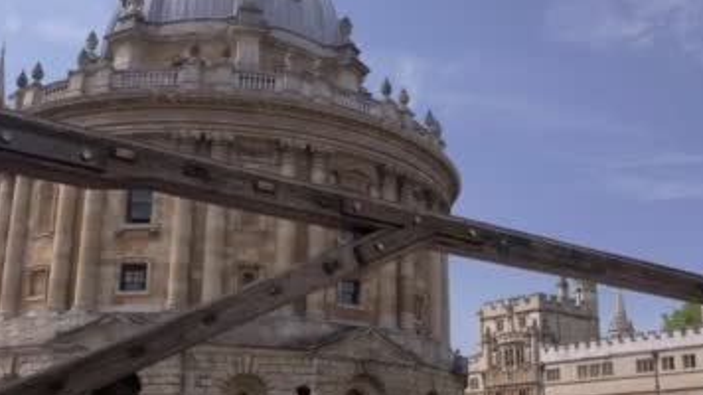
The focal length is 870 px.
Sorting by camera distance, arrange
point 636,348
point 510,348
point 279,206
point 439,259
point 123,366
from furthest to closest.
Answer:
point 510,348 > point 636,348 > point 439,259 > point 279,206 > point 123,366

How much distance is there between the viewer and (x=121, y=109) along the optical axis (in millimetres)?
36368

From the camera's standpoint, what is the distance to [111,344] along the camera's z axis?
3154 millimetres

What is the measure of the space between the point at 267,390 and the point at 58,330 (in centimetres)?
856

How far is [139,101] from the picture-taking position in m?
36.1

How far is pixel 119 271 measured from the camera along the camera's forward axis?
3559cm

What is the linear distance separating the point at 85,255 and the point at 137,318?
3902 mm

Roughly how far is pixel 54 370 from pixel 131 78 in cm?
3542

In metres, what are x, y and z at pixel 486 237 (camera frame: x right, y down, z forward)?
(0.72, 0.22, 4.64)

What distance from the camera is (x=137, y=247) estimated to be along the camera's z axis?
117ft

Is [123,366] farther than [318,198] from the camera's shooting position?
No

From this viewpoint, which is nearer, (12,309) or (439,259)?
(12,309)

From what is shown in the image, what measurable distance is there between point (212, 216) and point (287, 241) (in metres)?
3.37

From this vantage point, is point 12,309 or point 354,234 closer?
point 354,234

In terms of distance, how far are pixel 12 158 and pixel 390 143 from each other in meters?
36.2

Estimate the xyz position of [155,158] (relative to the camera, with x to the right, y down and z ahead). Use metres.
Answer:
(-0.82, -0.16, 3.62)

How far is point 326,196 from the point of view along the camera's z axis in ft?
13.2

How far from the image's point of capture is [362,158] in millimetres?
38317

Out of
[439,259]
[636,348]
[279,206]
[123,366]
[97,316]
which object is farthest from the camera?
[636,348]

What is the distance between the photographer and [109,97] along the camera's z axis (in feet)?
119

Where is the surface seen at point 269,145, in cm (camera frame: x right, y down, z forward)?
(-346, -220, 3665)

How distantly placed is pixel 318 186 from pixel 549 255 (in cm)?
155

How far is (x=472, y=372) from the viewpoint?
71.5 metres
